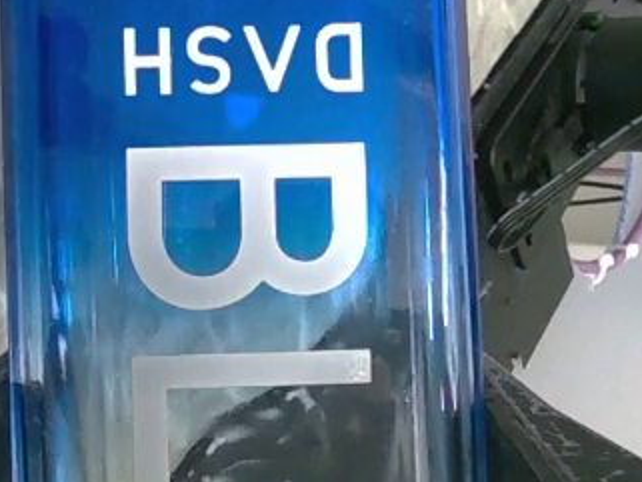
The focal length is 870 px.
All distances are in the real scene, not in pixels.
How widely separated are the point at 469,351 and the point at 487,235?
257 millimetres

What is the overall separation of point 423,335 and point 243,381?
23 mm

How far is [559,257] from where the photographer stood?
42.2 cm

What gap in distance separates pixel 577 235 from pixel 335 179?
14.31 inches

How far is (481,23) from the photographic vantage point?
35.5 cm

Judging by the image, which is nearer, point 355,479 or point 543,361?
point 355,479

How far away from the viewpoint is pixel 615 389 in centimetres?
51.0

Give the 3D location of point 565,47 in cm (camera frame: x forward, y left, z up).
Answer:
(39.4, -11.0, 8.8)

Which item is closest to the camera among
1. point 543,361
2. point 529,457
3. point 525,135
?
point 529,457

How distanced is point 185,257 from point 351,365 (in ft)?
0.078

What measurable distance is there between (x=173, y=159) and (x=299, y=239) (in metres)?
0.018

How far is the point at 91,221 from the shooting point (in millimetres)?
103

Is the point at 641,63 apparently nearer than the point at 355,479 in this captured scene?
No

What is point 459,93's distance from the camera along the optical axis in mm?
109

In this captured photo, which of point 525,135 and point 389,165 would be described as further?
point 525,135

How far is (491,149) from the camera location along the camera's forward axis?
1.153 feet

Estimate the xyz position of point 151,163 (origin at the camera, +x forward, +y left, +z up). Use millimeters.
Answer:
(103, 20, 9)

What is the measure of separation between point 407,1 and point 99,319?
5.4 cm

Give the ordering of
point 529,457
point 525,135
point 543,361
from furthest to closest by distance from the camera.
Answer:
point 543,361
point 525,135
point 529,457

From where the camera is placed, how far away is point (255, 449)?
103 mm

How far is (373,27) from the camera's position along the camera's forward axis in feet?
0.350

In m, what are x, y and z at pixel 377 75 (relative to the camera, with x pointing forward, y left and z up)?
(0.107, -0.007, 0.020)

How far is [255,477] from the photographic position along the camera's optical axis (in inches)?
4.04
